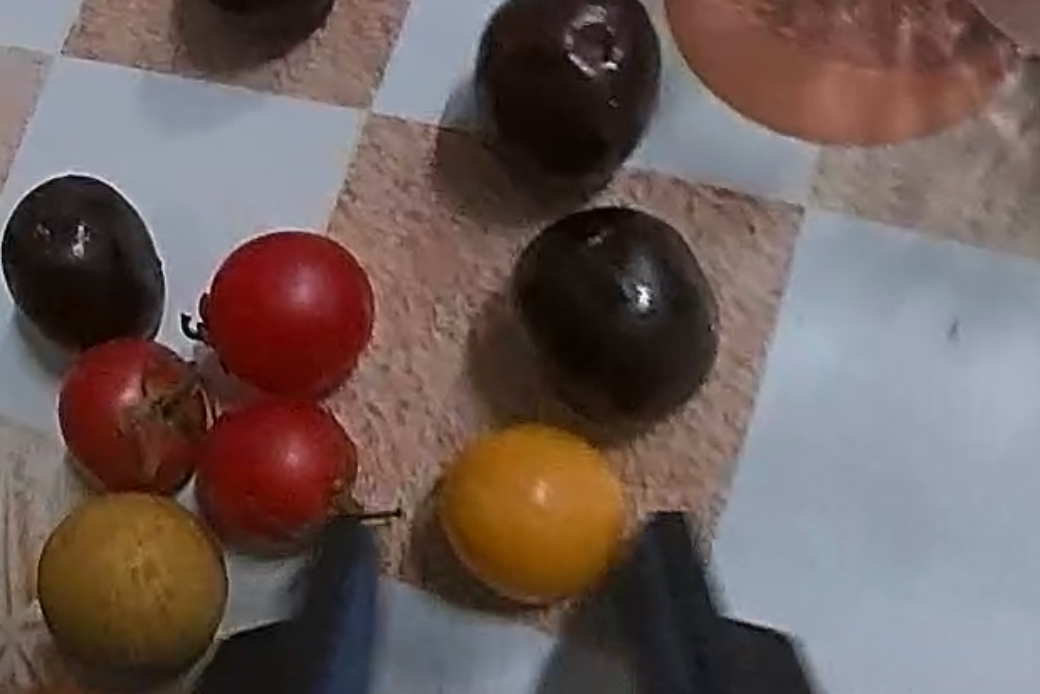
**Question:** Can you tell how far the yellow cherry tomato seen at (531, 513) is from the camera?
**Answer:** 11.7 centimeters from the camera.

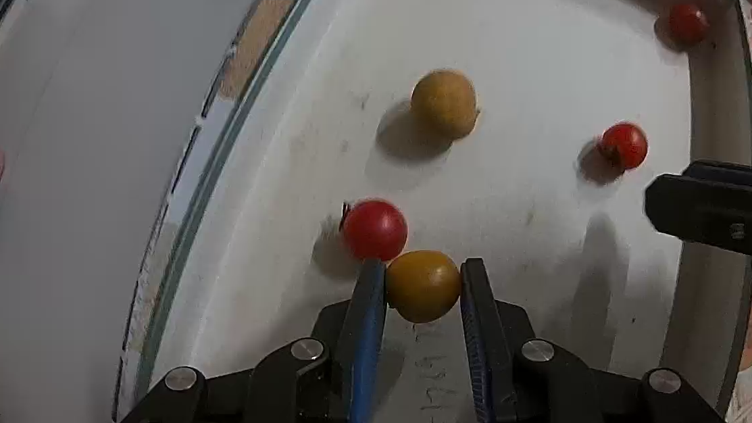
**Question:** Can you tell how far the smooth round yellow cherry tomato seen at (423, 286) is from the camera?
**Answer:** 11.2 centimeters from the camera.

